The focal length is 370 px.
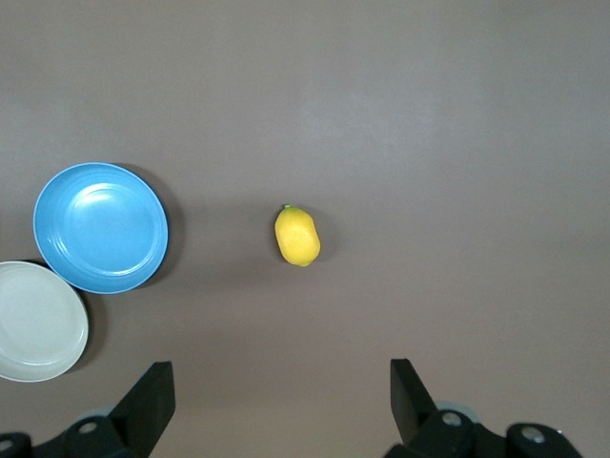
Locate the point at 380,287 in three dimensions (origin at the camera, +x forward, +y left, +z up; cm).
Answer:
(58.7, -11.7, -9.1)

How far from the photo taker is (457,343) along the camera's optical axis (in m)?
0.604

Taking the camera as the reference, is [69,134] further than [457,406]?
No

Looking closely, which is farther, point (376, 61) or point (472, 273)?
point (472, 273)

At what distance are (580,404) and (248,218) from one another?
643mm

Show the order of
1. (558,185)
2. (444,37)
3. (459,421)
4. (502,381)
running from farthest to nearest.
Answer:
(502,381), (558,185), (444,37), (459,421)

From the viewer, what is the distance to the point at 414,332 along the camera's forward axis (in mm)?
600

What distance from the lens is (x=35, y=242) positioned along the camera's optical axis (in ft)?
1.876

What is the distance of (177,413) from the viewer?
2.043 feet

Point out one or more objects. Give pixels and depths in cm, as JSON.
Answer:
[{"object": "beige-pink plate", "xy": [38, 321], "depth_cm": 58.7}, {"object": "yellow lemon", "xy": [296, 236], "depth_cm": 51.1}, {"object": "blue plate", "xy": [99, 227], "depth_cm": 56.1}]

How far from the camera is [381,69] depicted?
0.531 metres

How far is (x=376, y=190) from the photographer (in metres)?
0.561

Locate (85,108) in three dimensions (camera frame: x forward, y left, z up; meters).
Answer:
(0.539, 0.327, 0.180)

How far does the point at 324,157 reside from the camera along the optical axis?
0.552 meters

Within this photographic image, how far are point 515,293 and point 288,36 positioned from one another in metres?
0.527

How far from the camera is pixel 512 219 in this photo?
1.868 ft

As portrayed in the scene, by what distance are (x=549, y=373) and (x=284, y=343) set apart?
1.471ft

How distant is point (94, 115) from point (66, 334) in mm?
348
